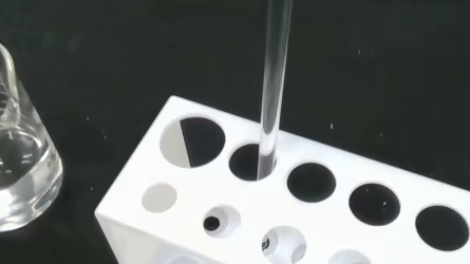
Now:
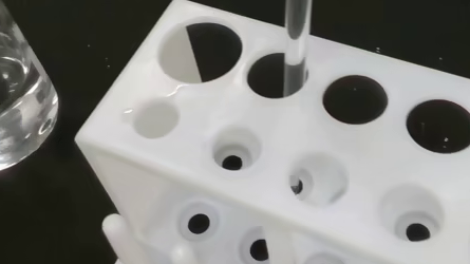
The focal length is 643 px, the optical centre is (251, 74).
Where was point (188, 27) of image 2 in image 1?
[181, 121]
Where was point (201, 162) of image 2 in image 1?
[193, 231]
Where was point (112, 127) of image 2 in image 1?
[124, 203]
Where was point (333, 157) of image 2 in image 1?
[294, 228]
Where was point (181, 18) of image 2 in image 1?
[176, 113]
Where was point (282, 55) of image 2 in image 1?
[257, 146]
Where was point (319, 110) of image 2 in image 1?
[284, 190]
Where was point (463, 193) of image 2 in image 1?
[388, 257]
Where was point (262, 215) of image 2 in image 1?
out of view
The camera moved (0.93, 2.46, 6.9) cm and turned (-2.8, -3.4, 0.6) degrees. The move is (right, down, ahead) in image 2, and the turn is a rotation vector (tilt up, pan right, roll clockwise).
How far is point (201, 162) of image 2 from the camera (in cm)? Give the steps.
Same point in image 1: (193, 231)
Lens distortion: small
With the camera's turn undone = (193, 231) rotated by (2.8, 3.4, -0.6) degrees = (233, 198)
Parallax in y = 198 - 162 = 36 px
Pixels from centre = 198 - 74 = 124 px
Depth = (focal length * move down - pixels from centre * move ahead) / parallax = (643 * 2.46 - 124 * 6.9) / 36 = (1581.78 - 855.6) / 36 = 726.18 / 36 = 20.2 cm
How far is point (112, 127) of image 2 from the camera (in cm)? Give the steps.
Same point in image 1: (124, 203)
Lens distortion: small
With the camera's turn undone = (124, 203) rotated by (2.8, 3.4, -0.6) degrees = (165, 171)
Parallax in x = 165 - 112 = 53 px
Pixels from centre = 165 - 251 = -86 px
Depth = (focal length * move right - pixels from centre * move ahead) / parallax = (643 * 0.93 - (-86) * 6.9) / 53 = (597.99 - (-593.4)) / 53 = 1191.39 / 53 = 22.5 cm
